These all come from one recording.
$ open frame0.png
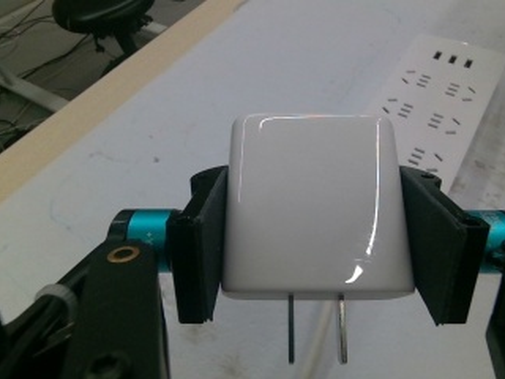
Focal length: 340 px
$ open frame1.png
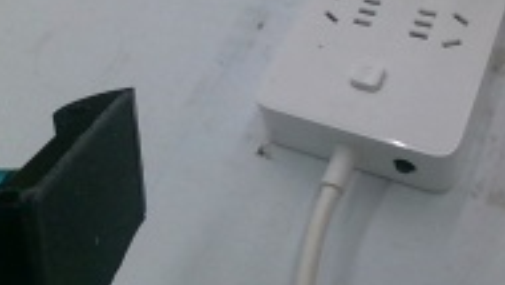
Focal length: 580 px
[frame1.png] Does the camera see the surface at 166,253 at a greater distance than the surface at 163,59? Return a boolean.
false
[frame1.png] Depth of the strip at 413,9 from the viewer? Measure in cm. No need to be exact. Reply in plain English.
Around 24 centimeters.
